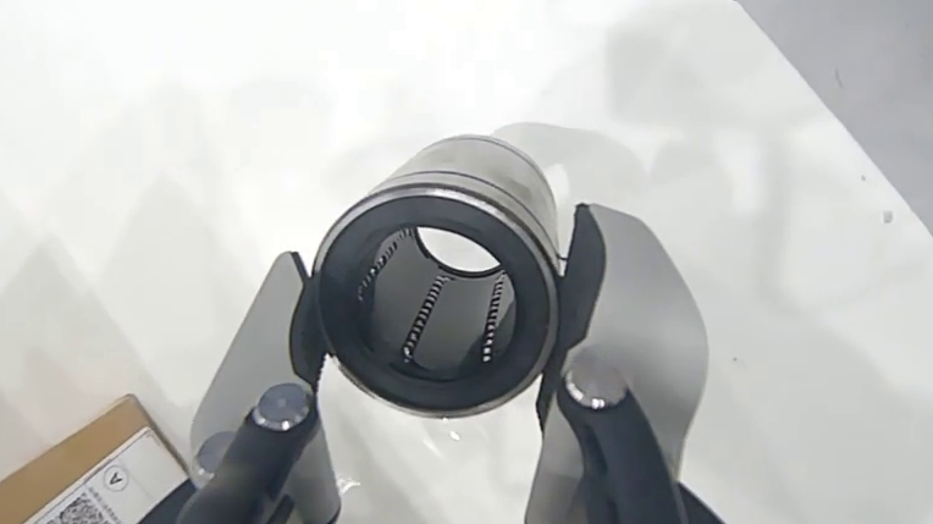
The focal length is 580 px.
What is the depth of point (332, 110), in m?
0.236
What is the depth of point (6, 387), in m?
0.364
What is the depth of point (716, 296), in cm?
21.2
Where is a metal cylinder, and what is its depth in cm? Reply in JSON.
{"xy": [412, 345], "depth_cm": 12.3}
